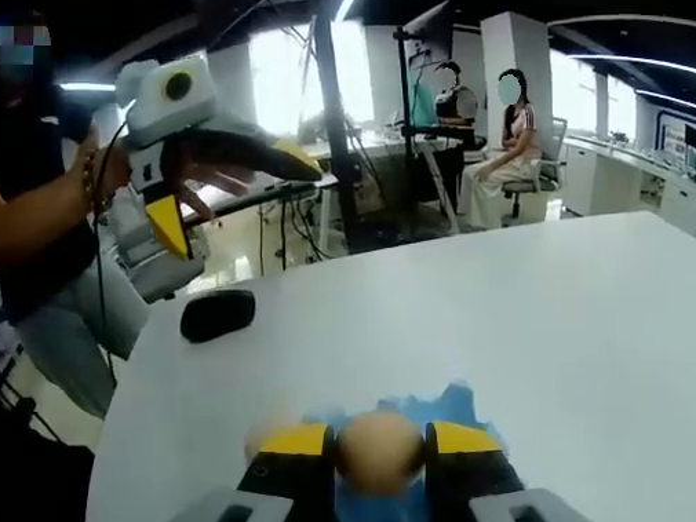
viewer distance to the white table seen at (x=597, y=321) - 216 mm
point (x=346, y=163) behind point (x=200, y=380) (depth) - 306 mm
the white table seen at (x=597, y=321) distance from point (x=346, y=163) - 491 mm
depth reading for the egg seen at (x=379, y=449) - 88 mm
nearest to cam (point (x=386, y=55)|point (x=287, y=292)) - point (x=287, y=292)
distance between the egg seen at (x=379, y=449) and point (x=287, y=292) - 280 mm
